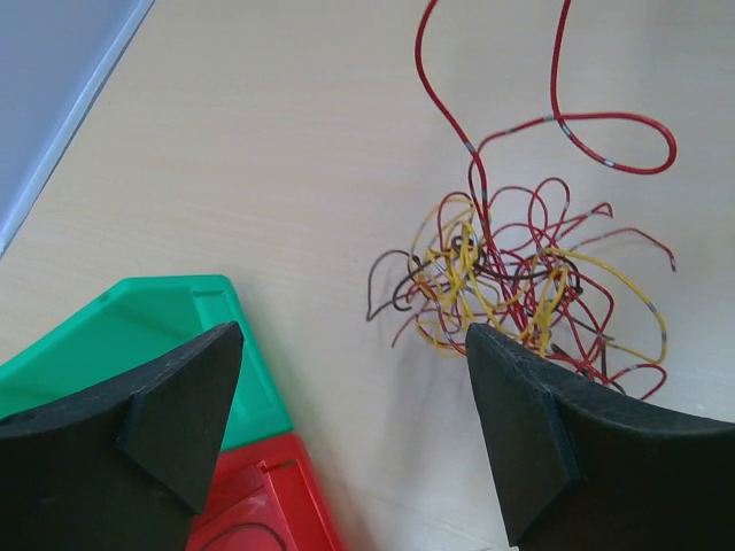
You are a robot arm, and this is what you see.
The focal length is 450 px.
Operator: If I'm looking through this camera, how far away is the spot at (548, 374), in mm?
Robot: ~98 mm
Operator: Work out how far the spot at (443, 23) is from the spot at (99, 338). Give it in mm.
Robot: ~358 mm
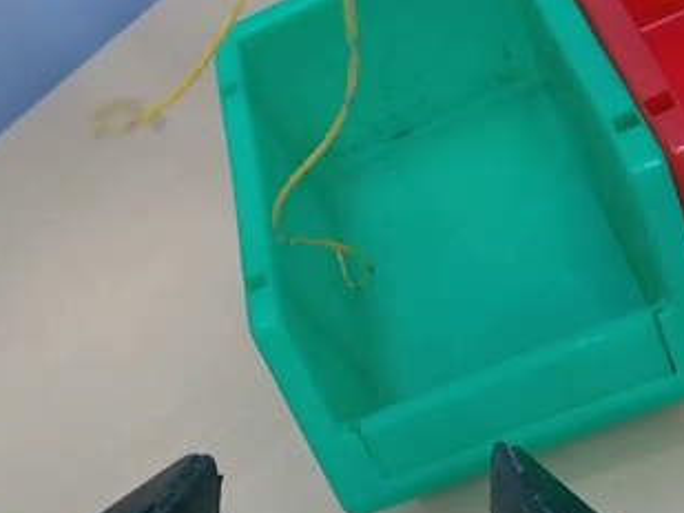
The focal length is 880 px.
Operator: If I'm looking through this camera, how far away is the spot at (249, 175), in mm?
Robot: ~280 mm
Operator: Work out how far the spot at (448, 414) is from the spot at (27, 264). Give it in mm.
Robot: ~276 mm
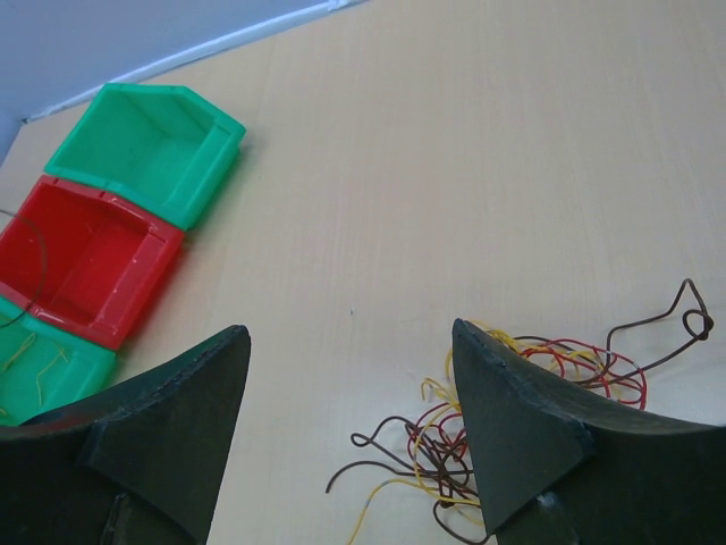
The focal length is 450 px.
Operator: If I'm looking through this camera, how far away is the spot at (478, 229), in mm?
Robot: ~326 mm
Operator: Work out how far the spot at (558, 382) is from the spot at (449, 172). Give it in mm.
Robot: ~285 mm
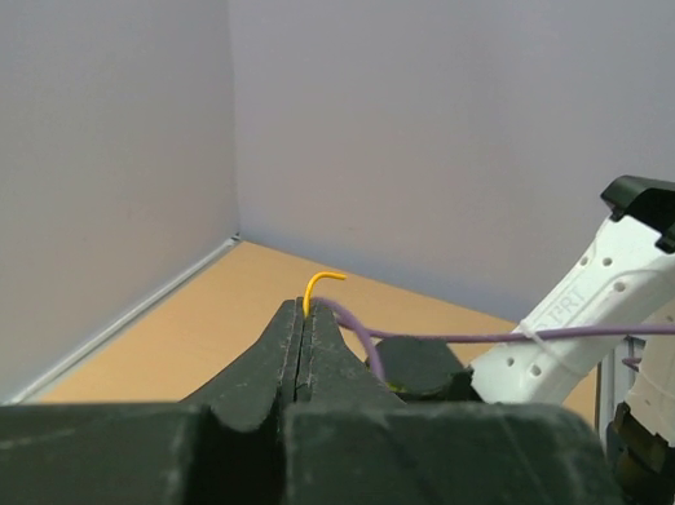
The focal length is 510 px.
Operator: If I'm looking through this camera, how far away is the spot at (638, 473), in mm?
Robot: ~573 mm
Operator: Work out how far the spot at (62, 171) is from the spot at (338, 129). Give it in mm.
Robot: ~454 mm
